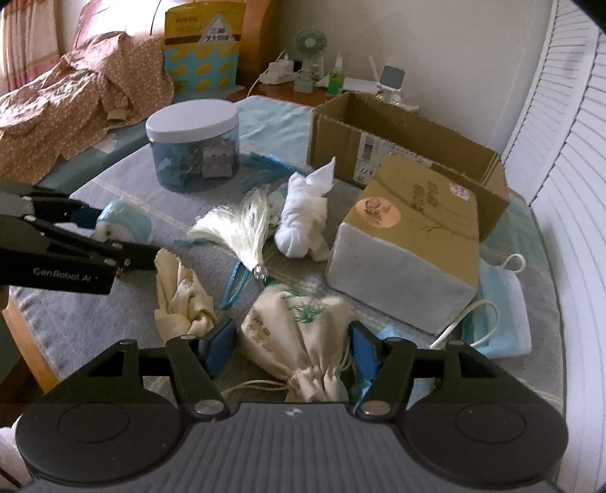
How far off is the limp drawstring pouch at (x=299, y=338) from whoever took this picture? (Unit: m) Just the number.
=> 0.129
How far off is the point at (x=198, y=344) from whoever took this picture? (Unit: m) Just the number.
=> 0.095
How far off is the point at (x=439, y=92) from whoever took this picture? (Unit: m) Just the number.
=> 0.727
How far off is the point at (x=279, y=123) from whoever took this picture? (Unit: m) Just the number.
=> 0.406
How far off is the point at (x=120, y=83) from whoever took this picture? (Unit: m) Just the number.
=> 0.548
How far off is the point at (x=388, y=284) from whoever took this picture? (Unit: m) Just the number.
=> 0.176
